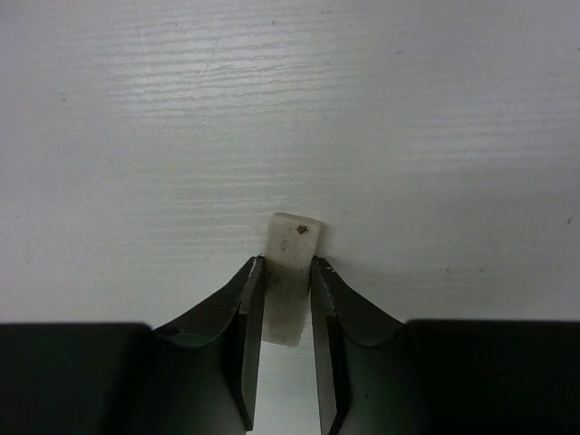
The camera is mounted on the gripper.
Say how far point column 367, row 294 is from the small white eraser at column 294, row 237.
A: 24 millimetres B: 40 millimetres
B
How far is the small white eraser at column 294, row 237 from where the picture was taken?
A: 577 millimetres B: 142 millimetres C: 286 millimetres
B
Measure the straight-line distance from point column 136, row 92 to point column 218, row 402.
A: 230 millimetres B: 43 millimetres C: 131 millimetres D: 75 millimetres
C
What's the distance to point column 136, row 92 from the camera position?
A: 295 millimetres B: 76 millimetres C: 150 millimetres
C
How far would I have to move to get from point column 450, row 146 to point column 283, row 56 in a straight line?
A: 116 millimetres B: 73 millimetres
B
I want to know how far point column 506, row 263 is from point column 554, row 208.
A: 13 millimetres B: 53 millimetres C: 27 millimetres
C
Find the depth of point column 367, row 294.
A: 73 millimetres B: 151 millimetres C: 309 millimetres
B
